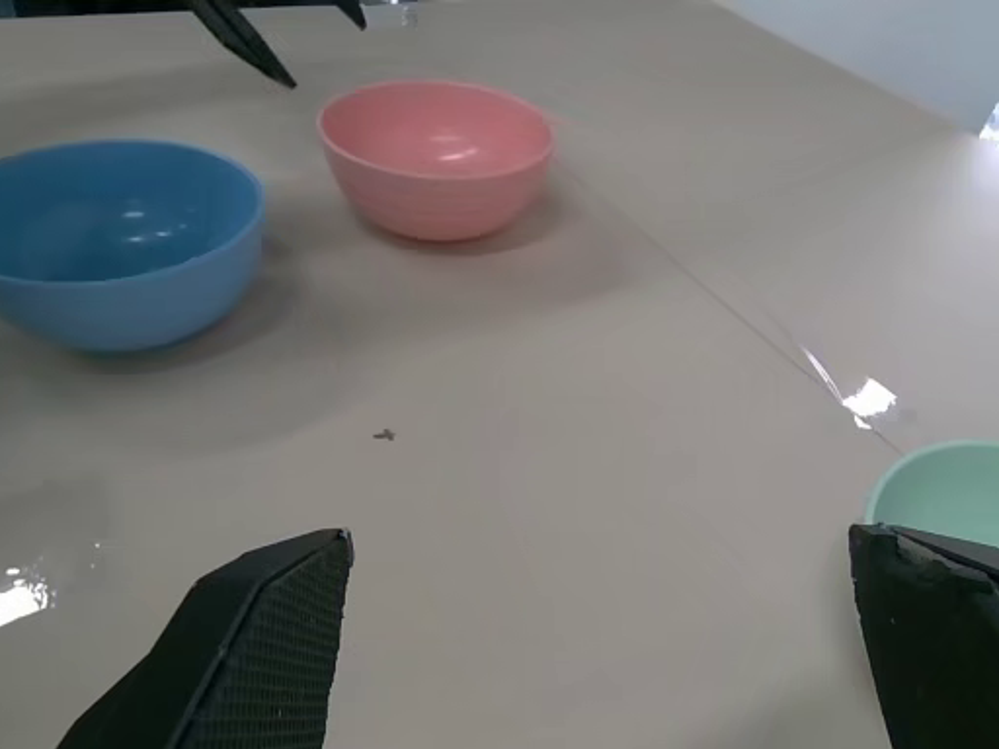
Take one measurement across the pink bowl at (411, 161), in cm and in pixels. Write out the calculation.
Actual size ≈ 11.6 cm
Edges: (328, 161), (549, 161)
Size in pixels = 549 - 328 = 221 px
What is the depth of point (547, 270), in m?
0.441
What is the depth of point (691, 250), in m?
0.476
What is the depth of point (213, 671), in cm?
6.5
